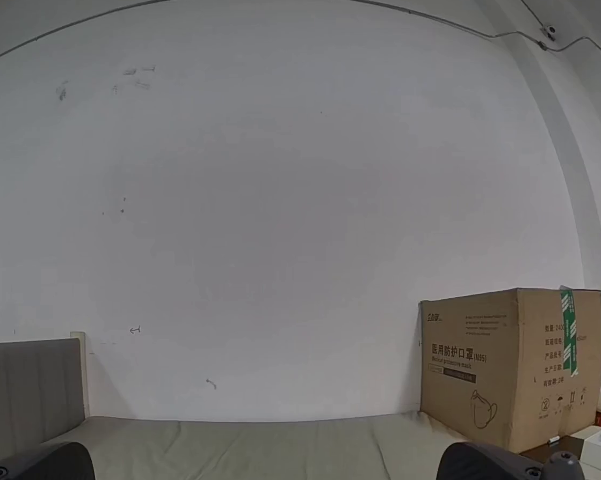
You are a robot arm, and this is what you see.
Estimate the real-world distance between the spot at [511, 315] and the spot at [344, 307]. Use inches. 26.8
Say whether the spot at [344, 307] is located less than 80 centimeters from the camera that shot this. No
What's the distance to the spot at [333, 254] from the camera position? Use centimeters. 131.7
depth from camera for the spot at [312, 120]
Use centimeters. 149.3
